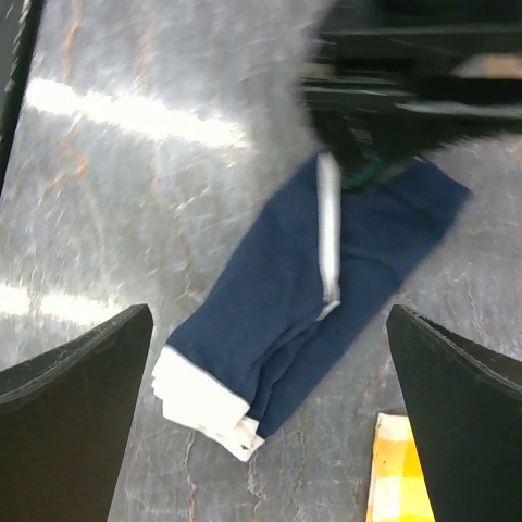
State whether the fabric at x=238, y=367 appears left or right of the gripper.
left

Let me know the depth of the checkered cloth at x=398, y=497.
10.6 inches

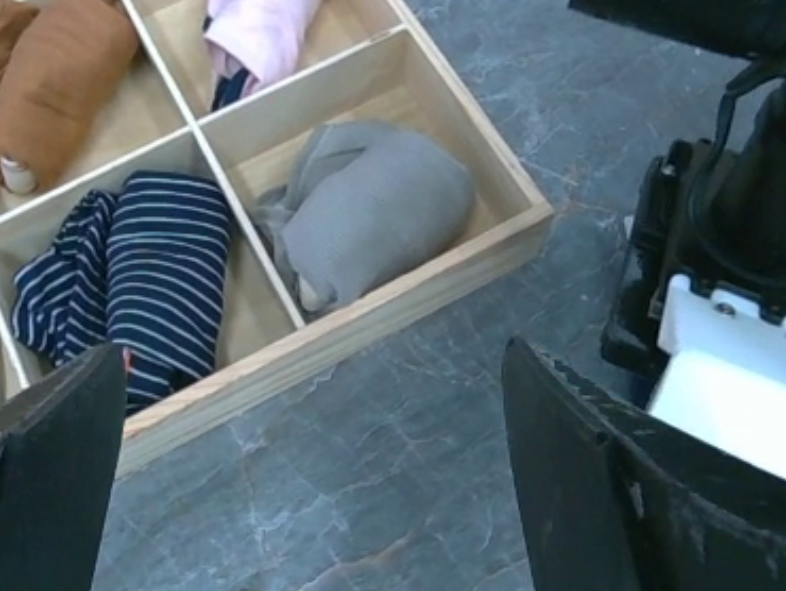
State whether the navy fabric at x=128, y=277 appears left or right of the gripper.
left

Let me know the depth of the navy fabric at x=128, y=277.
13.3 inches

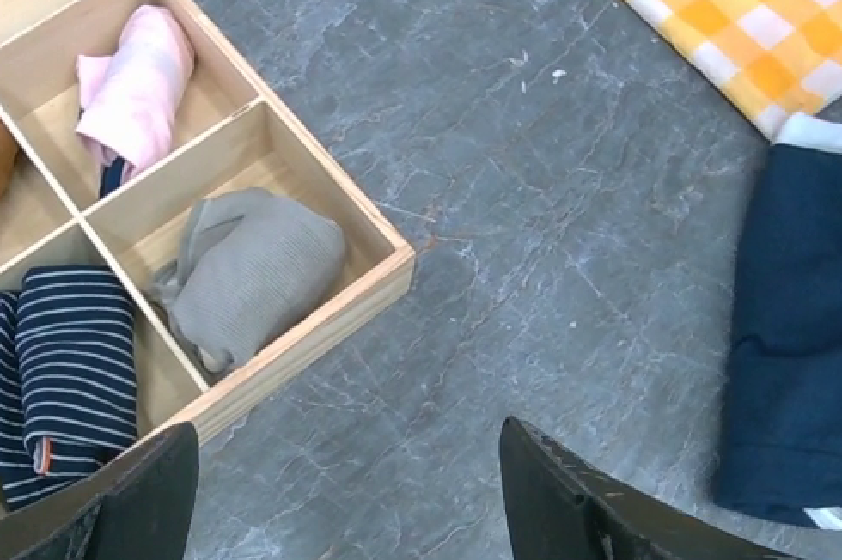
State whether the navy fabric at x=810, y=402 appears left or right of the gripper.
right

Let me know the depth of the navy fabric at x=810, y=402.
12.7 inches

